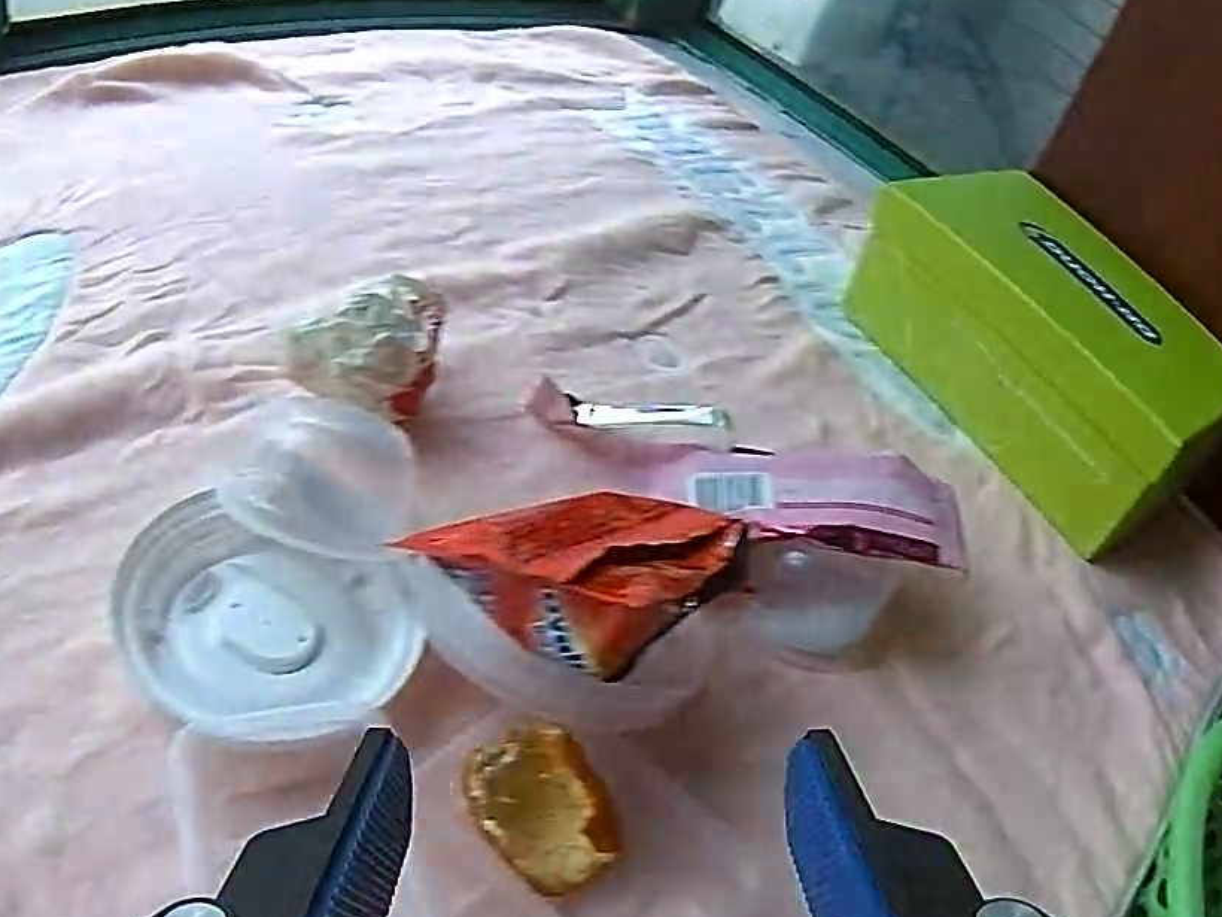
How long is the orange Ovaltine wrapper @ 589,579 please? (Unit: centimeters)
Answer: Approx. 8.0 cm.
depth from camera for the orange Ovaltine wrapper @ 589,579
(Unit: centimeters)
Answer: Approx. 22.4 cm.
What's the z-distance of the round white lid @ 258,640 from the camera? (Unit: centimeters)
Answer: Approx. 26.2 cm.
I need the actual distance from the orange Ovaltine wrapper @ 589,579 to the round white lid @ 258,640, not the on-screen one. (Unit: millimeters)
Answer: Approx. 108 mm.
